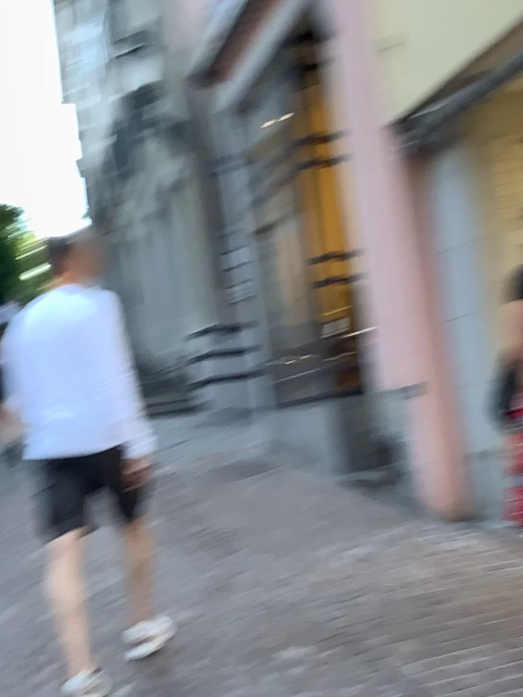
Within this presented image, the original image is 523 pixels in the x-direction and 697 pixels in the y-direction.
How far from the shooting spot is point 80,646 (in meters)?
3.73

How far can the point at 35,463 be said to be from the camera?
361 cm

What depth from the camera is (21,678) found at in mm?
3759

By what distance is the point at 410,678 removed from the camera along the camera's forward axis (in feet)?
11.6

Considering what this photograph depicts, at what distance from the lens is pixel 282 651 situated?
12.9 feet

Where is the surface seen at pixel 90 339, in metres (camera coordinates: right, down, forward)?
(-0.66, -0.03, 3.73)

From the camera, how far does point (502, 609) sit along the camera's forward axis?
13.4ft

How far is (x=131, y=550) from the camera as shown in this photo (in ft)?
13.8

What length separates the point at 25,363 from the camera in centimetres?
366

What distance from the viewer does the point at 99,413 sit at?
3697 millimetres
